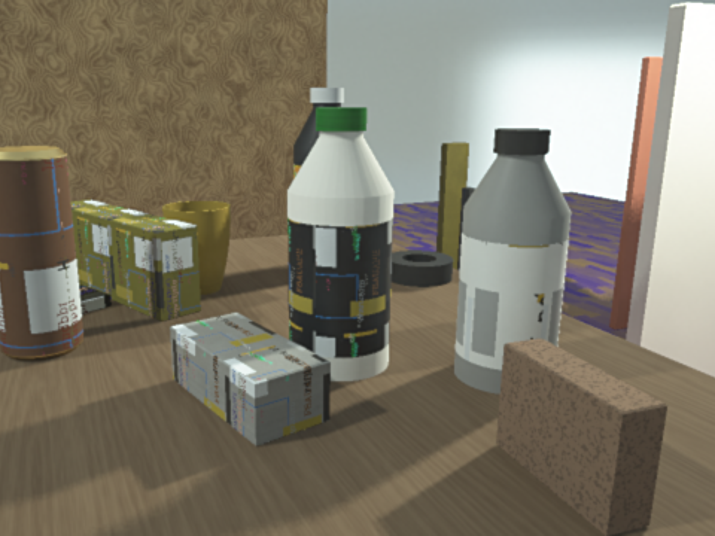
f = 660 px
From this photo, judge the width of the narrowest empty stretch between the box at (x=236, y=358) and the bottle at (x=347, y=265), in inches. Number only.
1
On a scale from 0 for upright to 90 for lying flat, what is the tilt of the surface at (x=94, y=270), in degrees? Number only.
0
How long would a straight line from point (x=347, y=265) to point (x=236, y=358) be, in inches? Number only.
3
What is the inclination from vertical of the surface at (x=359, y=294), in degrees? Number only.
0
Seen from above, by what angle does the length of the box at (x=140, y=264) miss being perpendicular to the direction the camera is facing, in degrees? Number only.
42
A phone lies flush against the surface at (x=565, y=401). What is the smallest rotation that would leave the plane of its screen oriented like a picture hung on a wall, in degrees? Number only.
0
